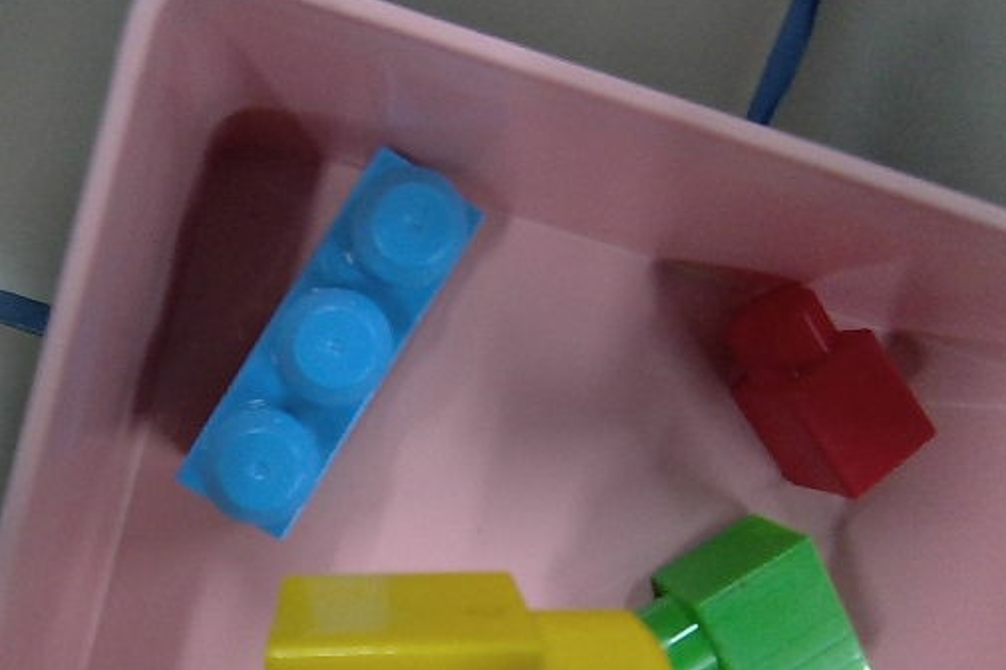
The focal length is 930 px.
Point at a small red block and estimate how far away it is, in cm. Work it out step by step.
Location: (820, 392)
Edges: (757, 298), (879, 480)
Size in pixels = √((879 − 757)² + (480 − 298)²) = 219 px
Real size ≈ 5.9 cm
Depth = focal length × real size ÷ size in pixels = 930 × 5.9 ÷ 219 = 25.1 cm
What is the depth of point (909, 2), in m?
0.26
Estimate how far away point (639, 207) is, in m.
0.21
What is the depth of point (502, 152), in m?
0.20
